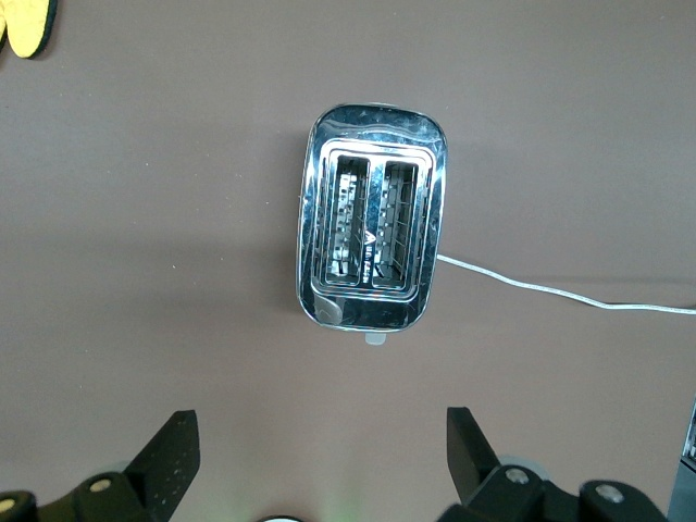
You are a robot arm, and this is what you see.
Input: Tell me which of the point at (160,86) and the point at (526,375) sits nearer to the lens. Return JSON.
Output: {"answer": "point at (160,86)"}
Input: How much distance separates the camera from the point at (634,243) in cm? Round it. Return JSON.
Output: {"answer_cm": 66}
Input: Judging from the image, how far is the point at (160,86) from the point at (369,488) in cm? Round it. Return JSON.
Output: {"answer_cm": 71}
Input: Say which is nearer to the lens: the point at (349,24) or the point at (420,406). Return JSON.
Output: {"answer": "point at (349,24)"}
Input: Seen from the camera, which is farther off, the point at (126,163) or the point at (369,488)? Return JSON.
Output: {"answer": "point at (369,488)"}
